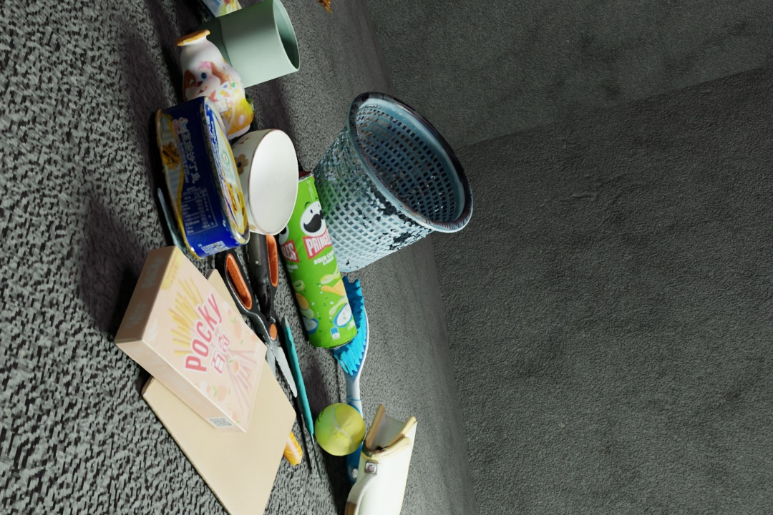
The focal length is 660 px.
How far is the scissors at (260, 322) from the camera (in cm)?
72.9
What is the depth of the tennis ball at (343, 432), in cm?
84.2
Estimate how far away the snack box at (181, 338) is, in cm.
52.6
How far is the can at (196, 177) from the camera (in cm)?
60.7
